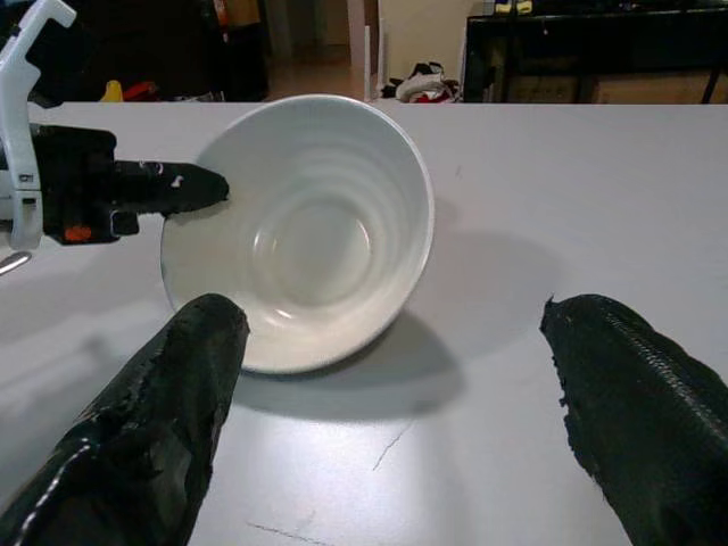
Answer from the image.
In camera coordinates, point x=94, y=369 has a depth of twenty-six centimetres.
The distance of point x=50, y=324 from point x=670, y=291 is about thirty-nine centimetres.
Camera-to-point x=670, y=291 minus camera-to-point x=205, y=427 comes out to twenty centimetres.
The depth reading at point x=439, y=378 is twenty-four centimetres.
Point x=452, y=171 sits forty-six centimetres from the camera.
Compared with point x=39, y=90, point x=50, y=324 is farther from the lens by nine centimetres.
